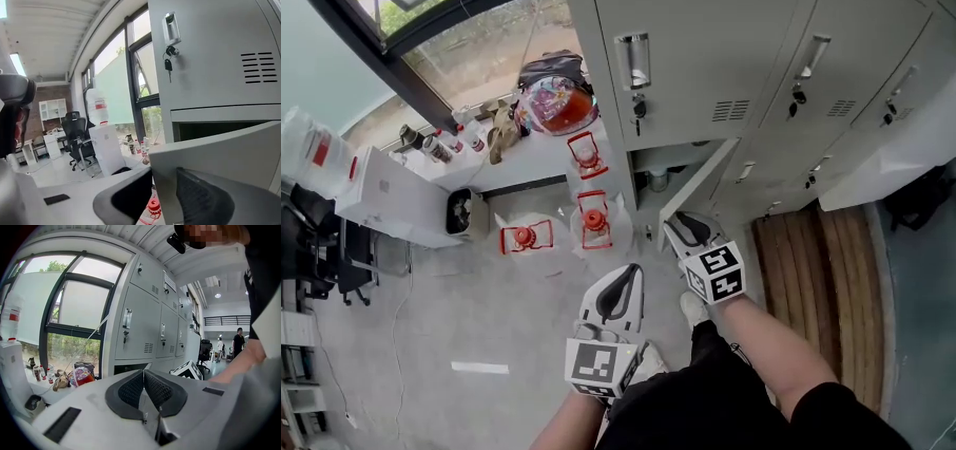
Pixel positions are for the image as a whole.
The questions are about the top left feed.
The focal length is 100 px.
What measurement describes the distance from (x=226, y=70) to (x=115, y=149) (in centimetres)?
137.8

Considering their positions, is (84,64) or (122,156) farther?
(84,64)

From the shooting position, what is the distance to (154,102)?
1.21 m

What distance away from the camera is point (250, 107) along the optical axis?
10.6 cm

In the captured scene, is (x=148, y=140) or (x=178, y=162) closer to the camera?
(x=178, y=162)

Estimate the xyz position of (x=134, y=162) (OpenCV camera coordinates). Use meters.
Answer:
(-0.102, 0.622, 1.157)

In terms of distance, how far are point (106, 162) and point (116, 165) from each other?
14.3 centimetres

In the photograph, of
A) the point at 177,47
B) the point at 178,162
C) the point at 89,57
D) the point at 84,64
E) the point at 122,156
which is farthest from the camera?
the point at 84,64

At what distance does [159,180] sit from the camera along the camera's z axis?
3.57 inches

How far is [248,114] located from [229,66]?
0.335 feet

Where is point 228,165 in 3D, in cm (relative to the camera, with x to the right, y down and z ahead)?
(9.2, 5.8, 6.8)

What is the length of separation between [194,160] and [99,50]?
287.5cm

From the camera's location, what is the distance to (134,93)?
136.7cm

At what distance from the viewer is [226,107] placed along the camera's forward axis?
14.2 centimetres

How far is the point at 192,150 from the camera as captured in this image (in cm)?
8.3

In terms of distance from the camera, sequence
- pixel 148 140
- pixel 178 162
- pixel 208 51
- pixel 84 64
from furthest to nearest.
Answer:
pixel 84 64 > pixel 148 140 > pixel 208 51 > pixel 178 162

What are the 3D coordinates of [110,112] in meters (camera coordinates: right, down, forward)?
(-0.657, -0.010, 2.154)

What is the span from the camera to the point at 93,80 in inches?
101.54

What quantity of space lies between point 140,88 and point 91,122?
2.593 feet

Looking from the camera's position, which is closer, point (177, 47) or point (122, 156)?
point (177, 47)

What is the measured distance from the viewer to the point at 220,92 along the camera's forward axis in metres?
0.15

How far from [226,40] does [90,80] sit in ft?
10.15

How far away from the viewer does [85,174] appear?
1.56 meters
